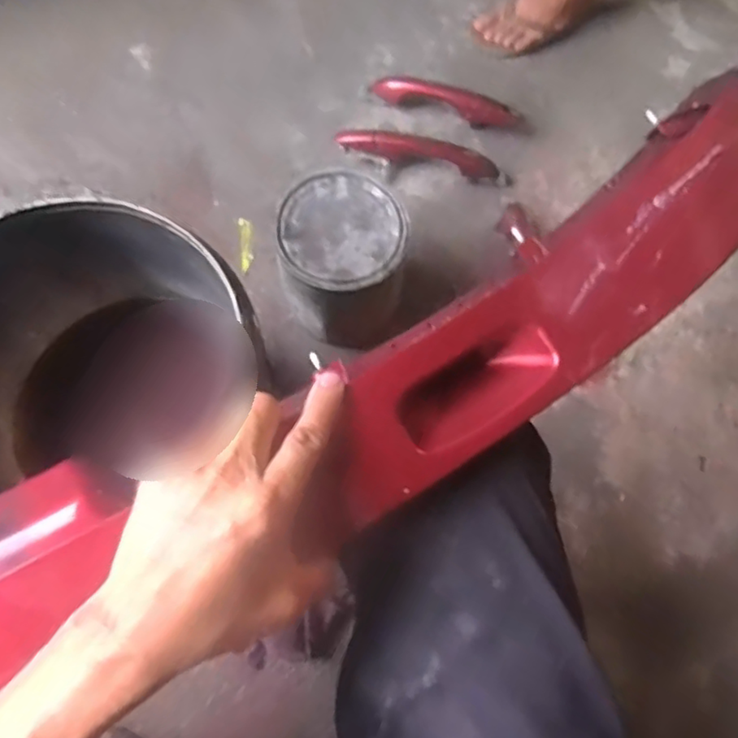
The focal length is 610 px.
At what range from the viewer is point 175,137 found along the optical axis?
0.987m

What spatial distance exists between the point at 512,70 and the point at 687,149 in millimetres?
723

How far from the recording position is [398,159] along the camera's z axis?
935 millimetres

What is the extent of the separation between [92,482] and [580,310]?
1.161 feet

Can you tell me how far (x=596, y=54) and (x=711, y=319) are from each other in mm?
530

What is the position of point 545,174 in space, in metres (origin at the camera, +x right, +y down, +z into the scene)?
(0.286, -0.315, 0.975)

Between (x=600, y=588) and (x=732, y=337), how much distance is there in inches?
16.03

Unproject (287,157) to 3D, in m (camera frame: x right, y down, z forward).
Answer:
(-0.130, -0.340, 0.977)

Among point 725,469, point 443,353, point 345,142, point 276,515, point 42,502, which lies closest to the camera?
point 276,515

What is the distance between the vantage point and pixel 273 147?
3.221ft

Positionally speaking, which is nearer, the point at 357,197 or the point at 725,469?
the point at 357,197

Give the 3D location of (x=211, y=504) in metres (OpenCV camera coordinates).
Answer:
(-0.076, 0.065, 0.303)

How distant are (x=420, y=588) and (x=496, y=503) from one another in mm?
74

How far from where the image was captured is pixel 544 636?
0.378 metres

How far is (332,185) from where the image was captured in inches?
28.92

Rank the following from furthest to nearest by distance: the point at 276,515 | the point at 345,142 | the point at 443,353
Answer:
the point at 345,142 → the point at 443,353 → the point at 276,515

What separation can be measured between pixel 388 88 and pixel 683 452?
70.4 centimetres

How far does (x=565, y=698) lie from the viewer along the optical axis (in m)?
0.379

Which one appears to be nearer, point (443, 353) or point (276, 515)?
point (276, 515)

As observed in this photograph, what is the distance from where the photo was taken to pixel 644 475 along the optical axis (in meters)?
0.811

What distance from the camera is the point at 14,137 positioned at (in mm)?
981

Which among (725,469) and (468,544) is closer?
(468,544)

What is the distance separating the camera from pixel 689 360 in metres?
0.871
